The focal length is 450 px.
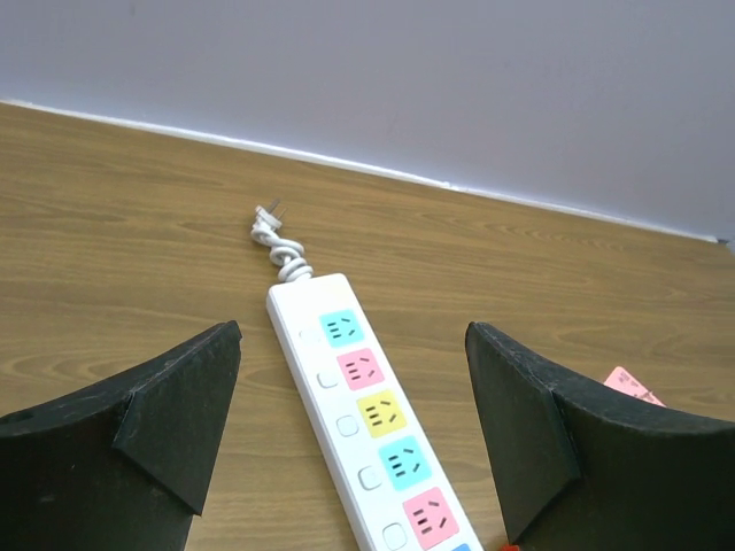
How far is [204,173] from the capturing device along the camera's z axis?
0.52m

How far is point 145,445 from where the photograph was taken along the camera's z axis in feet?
0.29

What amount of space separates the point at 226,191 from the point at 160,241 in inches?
4.10

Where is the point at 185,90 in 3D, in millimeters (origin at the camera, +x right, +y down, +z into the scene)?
(-218, -226, 524)

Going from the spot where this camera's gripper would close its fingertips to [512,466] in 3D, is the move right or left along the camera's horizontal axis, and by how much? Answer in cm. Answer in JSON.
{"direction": "right", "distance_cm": 4.0}

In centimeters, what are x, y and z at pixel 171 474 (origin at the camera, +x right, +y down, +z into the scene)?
(-4.5, 4.4, 10.1)

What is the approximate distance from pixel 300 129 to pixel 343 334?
308 mm

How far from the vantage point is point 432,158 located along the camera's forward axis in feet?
2.05

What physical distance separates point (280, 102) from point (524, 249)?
0.36 m

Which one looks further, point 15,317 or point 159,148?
point 159,148

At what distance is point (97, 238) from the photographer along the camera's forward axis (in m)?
0.42

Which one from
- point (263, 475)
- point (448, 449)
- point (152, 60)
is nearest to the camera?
point (263, 475)

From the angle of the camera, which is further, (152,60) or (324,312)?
(152,60)

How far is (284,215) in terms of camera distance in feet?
1.68

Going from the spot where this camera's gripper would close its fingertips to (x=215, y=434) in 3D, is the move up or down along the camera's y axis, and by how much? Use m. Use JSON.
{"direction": "down", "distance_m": 0.028}

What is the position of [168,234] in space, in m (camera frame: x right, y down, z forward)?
(-0.203, -0.047, 0.448)

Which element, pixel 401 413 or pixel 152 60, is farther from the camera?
pixel 152 60

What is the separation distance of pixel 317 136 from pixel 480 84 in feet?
0.70

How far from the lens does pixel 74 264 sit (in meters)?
0.40

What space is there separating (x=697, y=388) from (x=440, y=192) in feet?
1.31

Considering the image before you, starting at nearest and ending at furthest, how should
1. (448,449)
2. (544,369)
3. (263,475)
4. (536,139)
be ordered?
(544,369)
(263,475)
(448,449)
(536,139)

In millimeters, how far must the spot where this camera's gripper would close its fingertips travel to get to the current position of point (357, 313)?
269

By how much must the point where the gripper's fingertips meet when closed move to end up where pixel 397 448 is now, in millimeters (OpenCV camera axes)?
(27, 113, 199)

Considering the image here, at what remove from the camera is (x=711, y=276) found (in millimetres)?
699

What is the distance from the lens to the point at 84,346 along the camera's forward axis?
1.170ft

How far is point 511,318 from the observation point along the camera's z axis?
20.22 inches

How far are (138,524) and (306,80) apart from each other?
52.3cm
